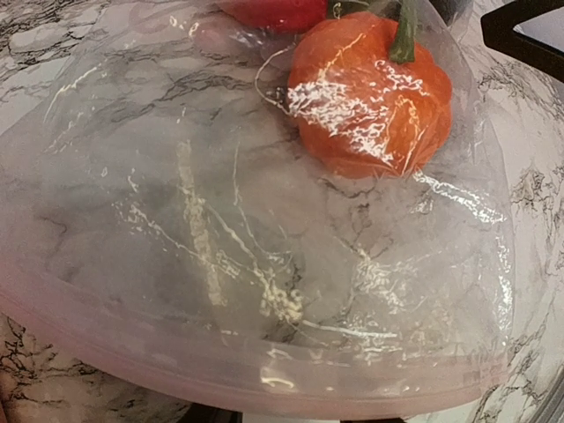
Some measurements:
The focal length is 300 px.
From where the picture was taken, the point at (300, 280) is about 5in away.
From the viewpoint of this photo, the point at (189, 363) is 4in away.
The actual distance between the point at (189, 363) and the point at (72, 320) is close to 2in.
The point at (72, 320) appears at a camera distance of 4in.
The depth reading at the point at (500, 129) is 9in.
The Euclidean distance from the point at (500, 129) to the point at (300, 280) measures 9in.
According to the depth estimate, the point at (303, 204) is 5in from the camera.
